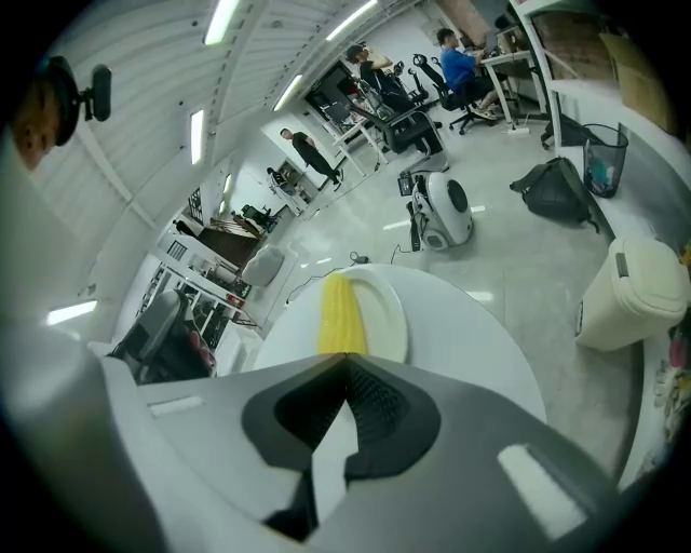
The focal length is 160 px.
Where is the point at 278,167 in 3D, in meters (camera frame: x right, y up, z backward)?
(-1.861, 2.848, -3.698)

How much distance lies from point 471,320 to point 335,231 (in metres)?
1.985

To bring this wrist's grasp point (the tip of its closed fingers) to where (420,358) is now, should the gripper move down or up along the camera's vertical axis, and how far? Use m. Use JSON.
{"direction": "down", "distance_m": 0.024}

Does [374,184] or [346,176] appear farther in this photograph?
[346,176]

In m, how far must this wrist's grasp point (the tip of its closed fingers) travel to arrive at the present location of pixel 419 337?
0.087

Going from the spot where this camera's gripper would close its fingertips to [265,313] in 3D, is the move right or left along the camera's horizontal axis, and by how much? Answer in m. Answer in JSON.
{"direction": "left", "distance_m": 1.186}

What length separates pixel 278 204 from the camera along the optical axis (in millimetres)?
4695

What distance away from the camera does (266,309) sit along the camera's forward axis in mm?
2228

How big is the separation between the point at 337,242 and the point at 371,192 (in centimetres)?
79.6

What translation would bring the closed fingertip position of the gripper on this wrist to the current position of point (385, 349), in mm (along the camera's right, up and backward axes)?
(47, -25, -55)

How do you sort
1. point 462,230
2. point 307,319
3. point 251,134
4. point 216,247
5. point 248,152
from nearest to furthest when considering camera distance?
point 307,319
point 462,230
point 251,134
point 248,152
point 216,247

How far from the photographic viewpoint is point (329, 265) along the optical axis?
5.387 feet

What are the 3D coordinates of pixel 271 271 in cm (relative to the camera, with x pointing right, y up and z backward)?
(-130.3, 6.3, -263.4)

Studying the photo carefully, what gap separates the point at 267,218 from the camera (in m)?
4.483

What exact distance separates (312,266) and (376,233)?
86.9 centimetres

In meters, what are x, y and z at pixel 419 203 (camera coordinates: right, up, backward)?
(0.360, 0.363, -0.753)

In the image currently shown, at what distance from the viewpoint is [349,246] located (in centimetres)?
158.4

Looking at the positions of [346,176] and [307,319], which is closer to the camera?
[307,319]

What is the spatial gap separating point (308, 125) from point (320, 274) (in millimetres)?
4703

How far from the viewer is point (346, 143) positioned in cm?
440.0

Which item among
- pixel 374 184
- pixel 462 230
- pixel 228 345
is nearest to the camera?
pixel 462 230

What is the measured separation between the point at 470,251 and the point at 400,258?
0.439 metres

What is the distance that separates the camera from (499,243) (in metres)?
0.663

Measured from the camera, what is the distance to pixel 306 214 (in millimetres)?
3545

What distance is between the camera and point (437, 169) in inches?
50.99

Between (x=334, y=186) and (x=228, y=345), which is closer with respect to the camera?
(x=228, y=345)

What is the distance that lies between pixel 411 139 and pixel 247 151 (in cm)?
453.8
